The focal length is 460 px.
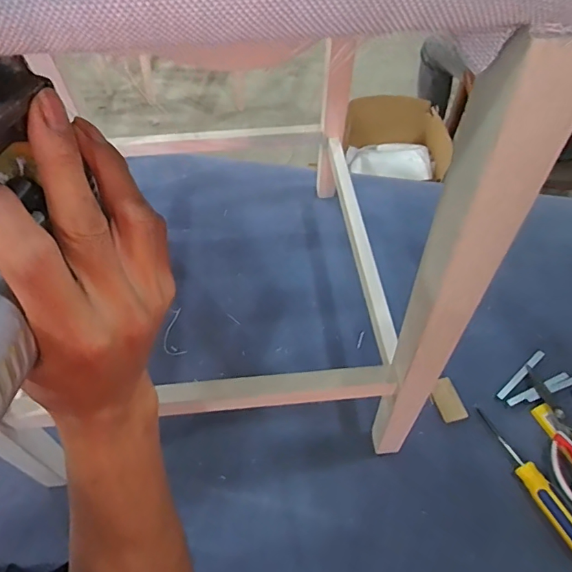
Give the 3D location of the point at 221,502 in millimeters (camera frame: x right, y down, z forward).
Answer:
(-82, 272, 583)

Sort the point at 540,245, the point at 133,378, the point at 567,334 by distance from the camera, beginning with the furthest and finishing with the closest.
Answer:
1. the point at 540,245
2. the point at 567,334
3. the point at 133,378

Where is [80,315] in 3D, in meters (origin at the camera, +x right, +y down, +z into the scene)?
(-0.085, 0.012, 0.190)

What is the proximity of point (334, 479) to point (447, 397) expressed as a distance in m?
0.193

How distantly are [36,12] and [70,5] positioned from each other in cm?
1.2

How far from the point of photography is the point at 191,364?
0.711 meters

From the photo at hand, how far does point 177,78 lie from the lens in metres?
2.578

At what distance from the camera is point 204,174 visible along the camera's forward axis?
3.103 ft

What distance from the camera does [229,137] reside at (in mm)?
776

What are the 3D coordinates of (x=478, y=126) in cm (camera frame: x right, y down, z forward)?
(10.2, -8.4, 24.5)

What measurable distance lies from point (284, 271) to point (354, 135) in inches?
42.75

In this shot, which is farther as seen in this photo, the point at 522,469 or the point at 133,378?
the point at 522,469

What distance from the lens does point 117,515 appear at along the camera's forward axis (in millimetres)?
271

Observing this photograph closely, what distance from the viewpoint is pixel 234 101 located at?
8.028 ft

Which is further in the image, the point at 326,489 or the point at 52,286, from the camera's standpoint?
the point at 326,489

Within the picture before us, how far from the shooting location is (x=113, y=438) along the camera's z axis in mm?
254

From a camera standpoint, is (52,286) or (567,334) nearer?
(52,286)

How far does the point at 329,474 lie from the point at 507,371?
301 millimetres

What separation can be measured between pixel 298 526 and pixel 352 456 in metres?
0.111

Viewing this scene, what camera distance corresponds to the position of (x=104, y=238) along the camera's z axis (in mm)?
204

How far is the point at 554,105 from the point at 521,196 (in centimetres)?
5.4

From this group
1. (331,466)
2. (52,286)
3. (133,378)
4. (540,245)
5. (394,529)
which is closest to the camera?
(52,286)

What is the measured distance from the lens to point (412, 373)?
43.0 cm
